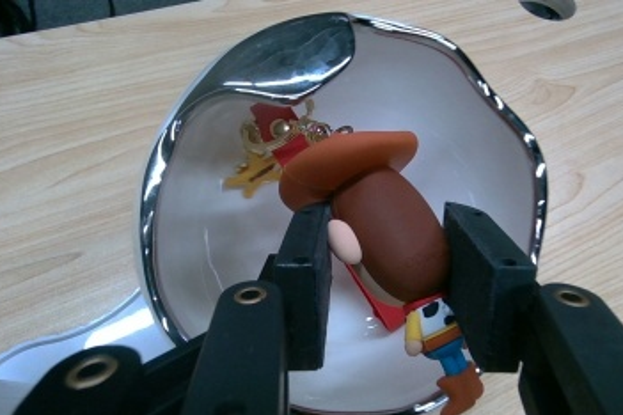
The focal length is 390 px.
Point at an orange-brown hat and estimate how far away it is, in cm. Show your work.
Position in the image: (348, 155)
Endpoints: (334, 133), (353, 178)
Apparent size = √((353 − 334)² + (178 − 133)²) = 49 px
True size ≈ 1.4 cm
Depth = focal length × true size / apparent size = 390 × 1.4 / 49 = 11.1 cm
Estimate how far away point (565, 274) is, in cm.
20.8
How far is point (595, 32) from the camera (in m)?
0.307
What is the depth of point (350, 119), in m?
0.163
